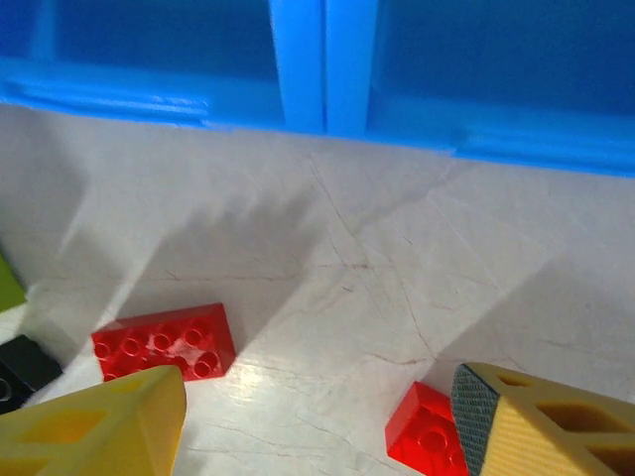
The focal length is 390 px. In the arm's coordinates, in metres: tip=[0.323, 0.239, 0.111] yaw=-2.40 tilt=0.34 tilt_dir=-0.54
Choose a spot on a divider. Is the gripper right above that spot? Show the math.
Divider: pixel (298, 59)
Spot straight below the gripper: (338, 284)
Offset right in the image ≈ -0.006 m
Offset up in the image ≈ 0.078 m
Image right, in the arm's axes = (cos(yaw), sin(yaw)) = (cos(-2.40), sin(-2.40)) = (-0.737, -0.675)
Image up, in the arm's axes = (-sin(yaw), cos(yaw)) = (0.675, -0.737)
Move = offset right · image right + offset up · image up = -0.006 · (-0.737, -0.675) + 0.078 · (0.675, -0.737) = (0.057, -0.053) m
Goal = tip + move = (0.323, 0.239) + (0.057, -0.053) = (0.380, 0.186) m
Distance to move = √(0.057² + (-0.053)²) = 0.078 m
Lined up (within 0.02 m)? 0.078 ≥ 0.02, so no
